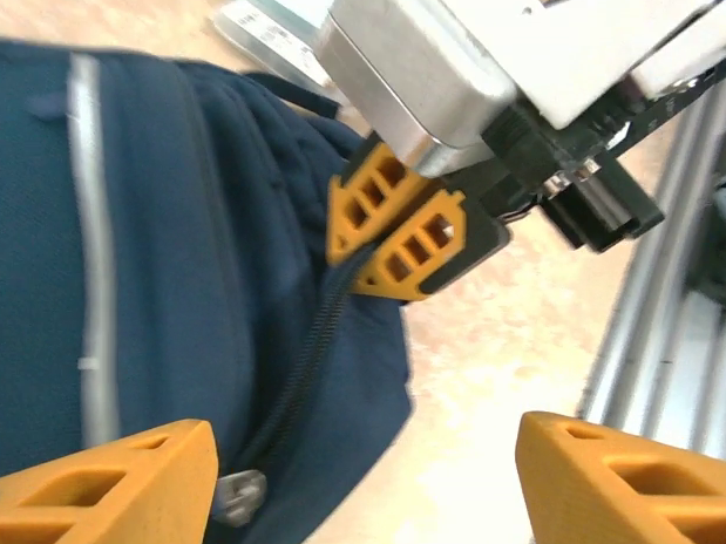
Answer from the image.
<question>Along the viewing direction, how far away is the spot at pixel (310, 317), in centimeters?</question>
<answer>19.4 centimeters</answer>
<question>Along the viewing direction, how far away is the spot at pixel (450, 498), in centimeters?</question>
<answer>23.7 centimeters</answer>
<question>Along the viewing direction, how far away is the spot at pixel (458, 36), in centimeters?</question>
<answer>8.6 centimeters</answer>
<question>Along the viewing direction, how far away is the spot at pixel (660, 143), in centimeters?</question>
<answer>40.0 centimeters</answer>
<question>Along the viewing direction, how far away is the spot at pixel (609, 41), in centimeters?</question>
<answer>9.1 centimeters</answer>
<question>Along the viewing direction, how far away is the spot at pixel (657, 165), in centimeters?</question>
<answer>38.6 centimeters</answer>
